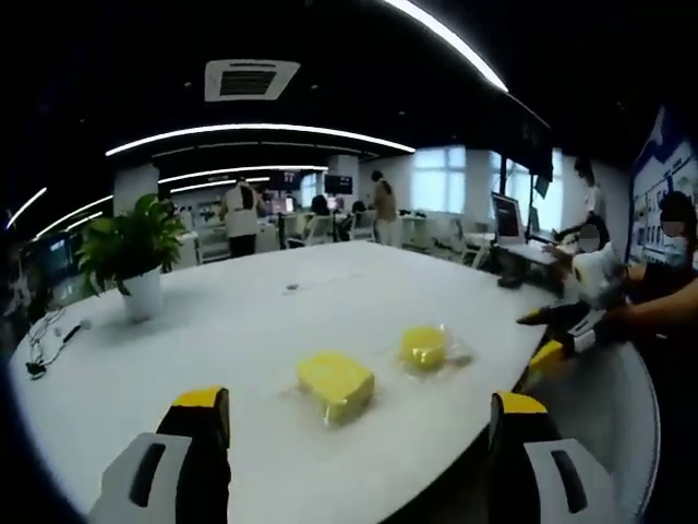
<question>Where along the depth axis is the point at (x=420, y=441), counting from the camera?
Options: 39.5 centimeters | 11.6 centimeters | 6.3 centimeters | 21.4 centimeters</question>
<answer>21.4 centimeters</answer>
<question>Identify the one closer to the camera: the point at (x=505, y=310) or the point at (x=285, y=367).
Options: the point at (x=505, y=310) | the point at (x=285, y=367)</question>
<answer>the point at (x=285, y=367)</answer>
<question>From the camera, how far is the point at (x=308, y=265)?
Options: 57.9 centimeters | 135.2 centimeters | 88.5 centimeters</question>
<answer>88.5 centimeters</answer>
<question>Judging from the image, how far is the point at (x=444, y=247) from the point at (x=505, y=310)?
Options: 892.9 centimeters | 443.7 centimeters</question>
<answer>443.7 centimeters</answer>
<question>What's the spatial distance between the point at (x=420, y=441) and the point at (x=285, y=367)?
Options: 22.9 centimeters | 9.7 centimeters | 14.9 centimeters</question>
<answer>22.9 centimeters</answer>
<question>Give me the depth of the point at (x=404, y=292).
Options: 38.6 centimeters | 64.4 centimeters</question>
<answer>64.4 centimeters</answer>
